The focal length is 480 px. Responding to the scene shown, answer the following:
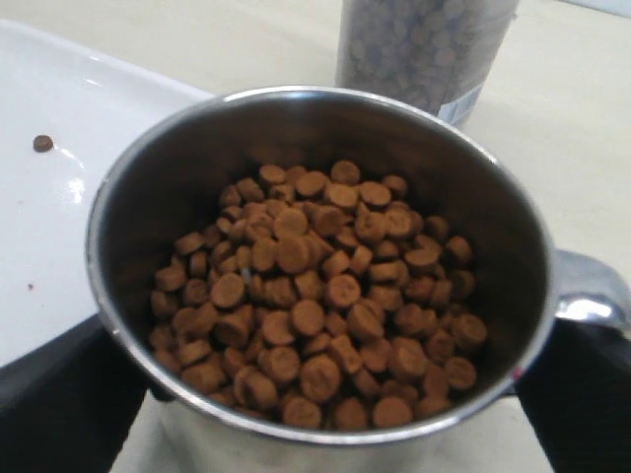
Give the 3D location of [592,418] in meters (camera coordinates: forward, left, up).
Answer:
(0.087, -0.050, -0.036)

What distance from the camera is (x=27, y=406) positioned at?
0.071 meters

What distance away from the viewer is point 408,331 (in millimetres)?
108

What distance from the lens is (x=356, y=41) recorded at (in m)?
0.219

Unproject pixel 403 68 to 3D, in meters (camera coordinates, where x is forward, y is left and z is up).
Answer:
(0.211, -0.039, 0.065)

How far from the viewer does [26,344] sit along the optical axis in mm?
158

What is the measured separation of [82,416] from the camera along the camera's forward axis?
0.088 metres

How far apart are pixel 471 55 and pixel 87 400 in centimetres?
18.6

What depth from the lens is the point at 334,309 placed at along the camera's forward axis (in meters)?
0.107

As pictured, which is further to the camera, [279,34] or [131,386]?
[279,34]

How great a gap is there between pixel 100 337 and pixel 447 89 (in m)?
0.174

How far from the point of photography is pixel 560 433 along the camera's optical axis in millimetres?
98

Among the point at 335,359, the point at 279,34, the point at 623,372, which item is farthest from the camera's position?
the point at 279,34

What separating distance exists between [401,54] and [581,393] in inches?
6.13

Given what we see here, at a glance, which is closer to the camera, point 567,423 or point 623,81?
point 567,423

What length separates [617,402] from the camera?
8.0 centimetres

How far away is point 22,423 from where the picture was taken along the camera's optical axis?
70 mm

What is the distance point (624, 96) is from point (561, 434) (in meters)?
0.280

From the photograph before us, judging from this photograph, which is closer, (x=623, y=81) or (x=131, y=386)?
(x=131, y=386)

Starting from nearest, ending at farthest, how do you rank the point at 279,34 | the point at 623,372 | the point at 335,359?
the point at 623,372
the point at 335,359
the point at 279,34

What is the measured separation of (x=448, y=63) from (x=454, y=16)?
0.068ft

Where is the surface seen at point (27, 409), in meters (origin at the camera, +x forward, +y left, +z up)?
(0.071, 0.042, -0.028)
